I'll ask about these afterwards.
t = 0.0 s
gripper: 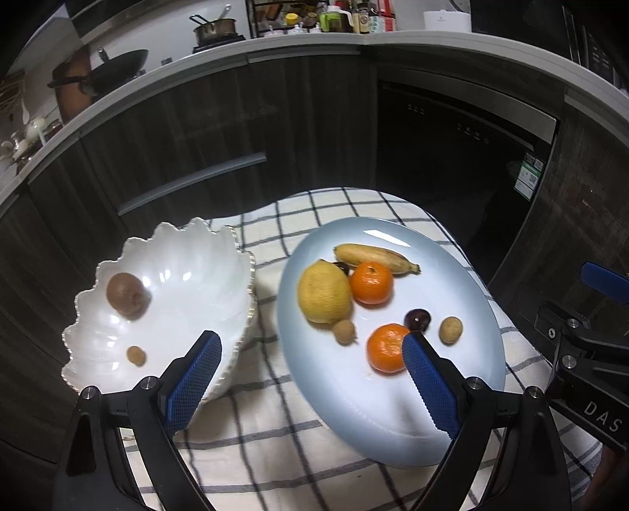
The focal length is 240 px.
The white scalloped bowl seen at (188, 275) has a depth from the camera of 31.4 centimeters.
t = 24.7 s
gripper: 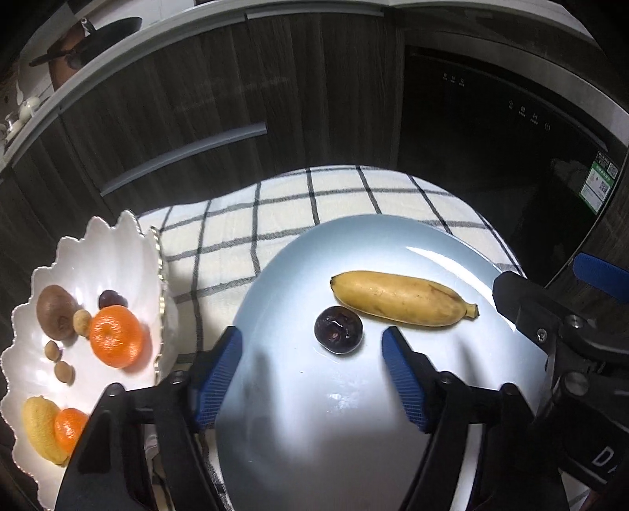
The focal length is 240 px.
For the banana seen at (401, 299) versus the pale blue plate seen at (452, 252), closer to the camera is the banana.
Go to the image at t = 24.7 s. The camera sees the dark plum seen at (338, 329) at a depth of 13.6 centimeters.
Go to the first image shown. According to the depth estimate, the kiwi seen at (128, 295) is 25.0 centimeters from the camera.
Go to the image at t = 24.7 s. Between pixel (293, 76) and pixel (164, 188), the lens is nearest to pixel (293, 76).
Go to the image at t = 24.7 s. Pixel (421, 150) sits 58.5 centimeters from the camera.
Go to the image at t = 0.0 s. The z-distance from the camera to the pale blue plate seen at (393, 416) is 18.1 centimeters.
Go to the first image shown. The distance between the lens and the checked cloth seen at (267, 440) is 18.0 centimeters.
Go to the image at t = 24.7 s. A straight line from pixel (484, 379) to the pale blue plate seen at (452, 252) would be 10.1 centimeters long.
